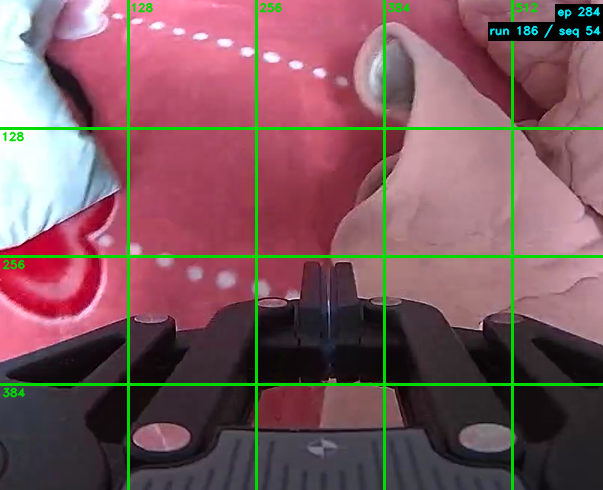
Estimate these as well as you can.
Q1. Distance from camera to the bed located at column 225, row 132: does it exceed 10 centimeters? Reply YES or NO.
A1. YES

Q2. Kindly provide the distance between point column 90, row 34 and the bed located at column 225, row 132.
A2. 12.0 centimeters

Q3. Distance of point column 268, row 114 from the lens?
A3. 31.3 centimeters

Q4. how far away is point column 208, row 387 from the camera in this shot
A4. 7.4 centimeters

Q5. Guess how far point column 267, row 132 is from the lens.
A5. 30.4 centimeters

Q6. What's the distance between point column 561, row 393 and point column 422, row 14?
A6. 41.9 centimeters

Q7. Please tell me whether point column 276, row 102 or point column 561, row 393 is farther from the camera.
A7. point column 276, row 102

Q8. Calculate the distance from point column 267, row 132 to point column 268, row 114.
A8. 1.5 centimeters

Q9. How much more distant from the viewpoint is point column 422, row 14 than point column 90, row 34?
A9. 10.4 centimeters

